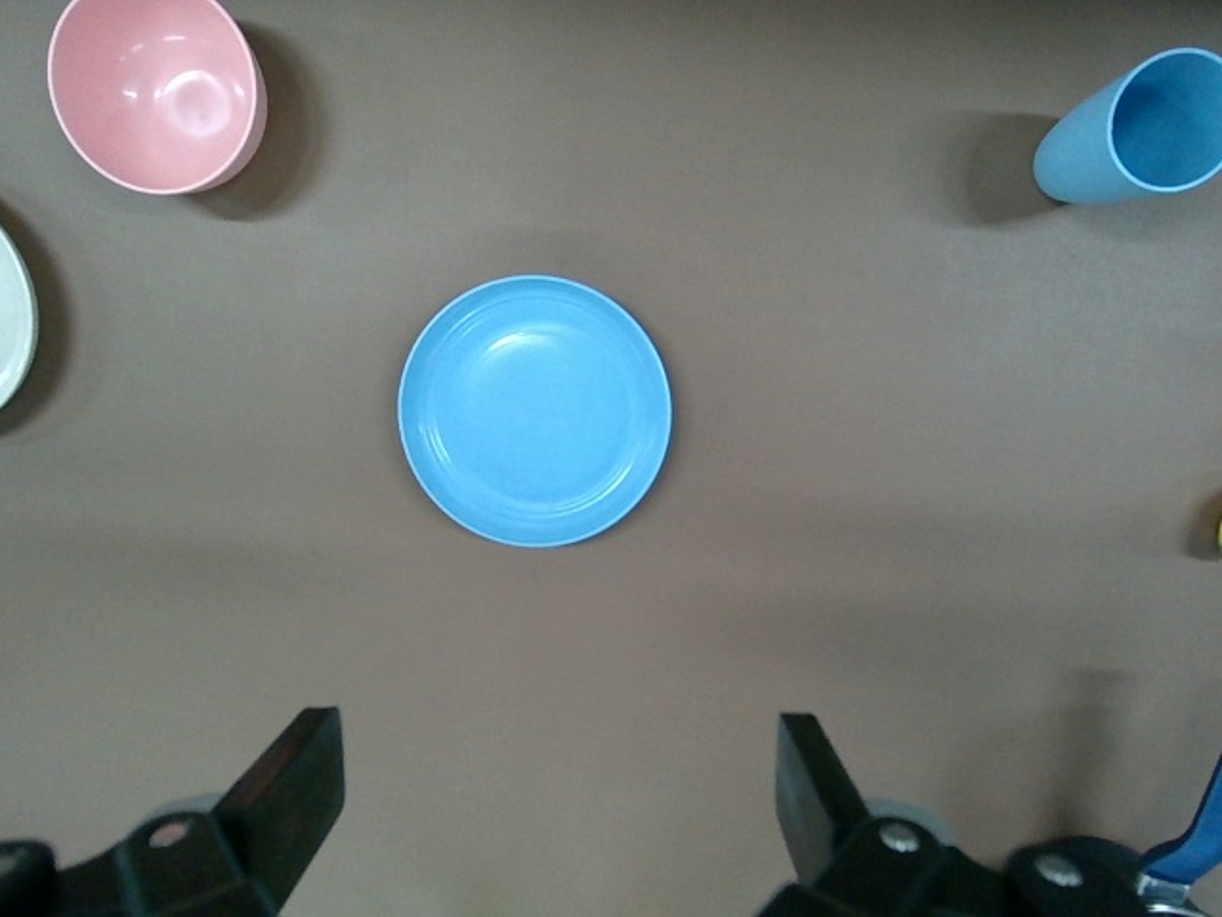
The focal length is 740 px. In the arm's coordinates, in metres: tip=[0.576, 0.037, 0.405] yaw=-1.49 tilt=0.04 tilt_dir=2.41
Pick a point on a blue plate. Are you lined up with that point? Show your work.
Blue plate: pixel (535, 411)
Going straight down, the gripper lands at: (609, 466)
Offset right in the picture ≈ -0.055 m
Offset up in the picture ≈ 0.043 m
Picture right, in the arm's axes = (cos(yaw), sin(yaw)) = (cos(-1.49), sin(-1.49)) = (0.081, -0.997)
Picture up, in the arm's axes = (-sin(yaw), cos(yaw)) = (0.997, 0.081)
Move = offset right × picture right + offset up × picture up = -0.055 × (0.081, -0.997) + 0.043 × (0.997, 0.081) = (0.038, 0.058) m
New position = tip + move = (0.576, 0.037) + (0.038, 0.058) = (0.614, 0.095) m
Length of the move = √(0.038² + 0.058²) = 0.069 m
Lined up (within 0.02 m)? 0.069 ≥ 0.02, so no
